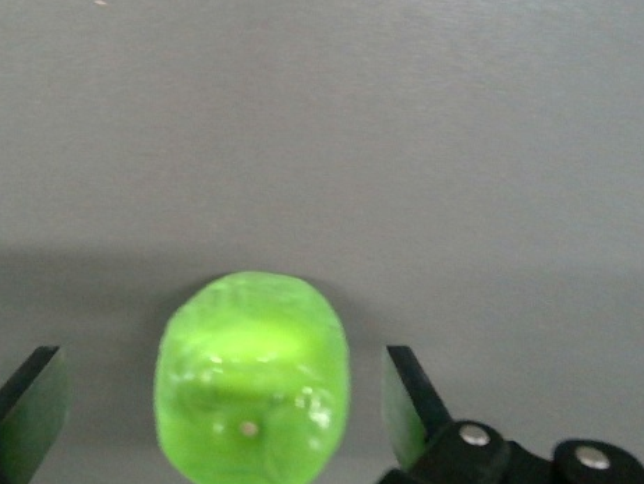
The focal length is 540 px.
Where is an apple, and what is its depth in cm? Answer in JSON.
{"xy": [254, 375], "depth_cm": 17.1}
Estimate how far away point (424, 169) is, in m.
0.234
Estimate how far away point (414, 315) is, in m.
0.240
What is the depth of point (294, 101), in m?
0.232
